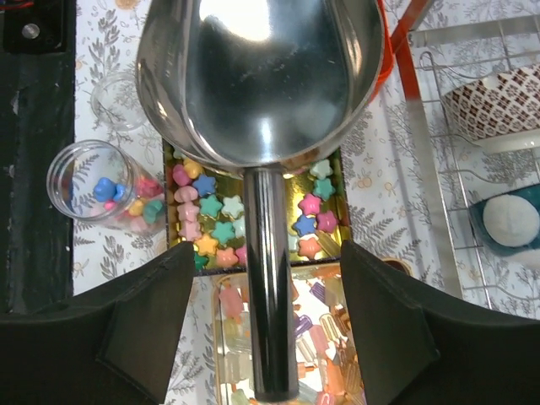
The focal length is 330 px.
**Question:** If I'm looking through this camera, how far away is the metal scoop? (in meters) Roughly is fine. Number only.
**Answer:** 0.18

